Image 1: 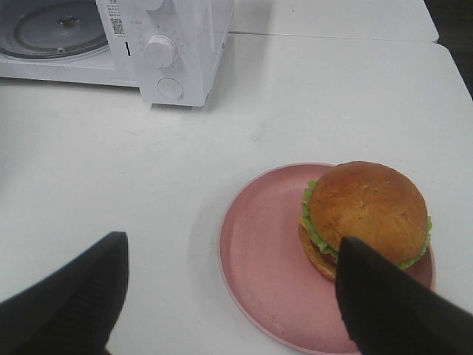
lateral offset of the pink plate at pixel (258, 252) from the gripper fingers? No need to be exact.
Around 0.03 m right.

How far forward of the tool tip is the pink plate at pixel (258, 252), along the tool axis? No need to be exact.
It's 0.23 m.

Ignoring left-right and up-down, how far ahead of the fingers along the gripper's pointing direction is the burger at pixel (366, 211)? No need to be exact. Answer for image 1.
Estimated 0.17 m.

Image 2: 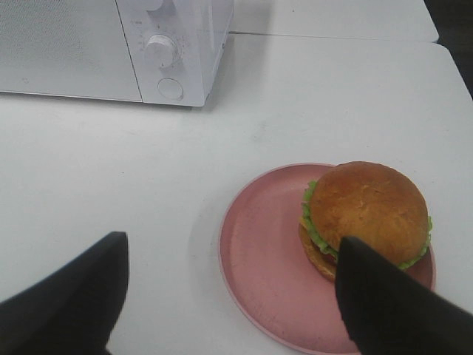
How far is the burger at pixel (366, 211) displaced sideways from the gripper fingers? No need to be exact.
Looks like 0.11 m right.

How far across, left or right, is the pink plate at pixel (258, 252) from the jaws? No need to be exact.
0.03 m right, more or less.

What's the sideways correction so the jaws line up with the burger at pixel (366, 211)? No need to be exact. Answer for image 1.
Approximately 0.11 m right.

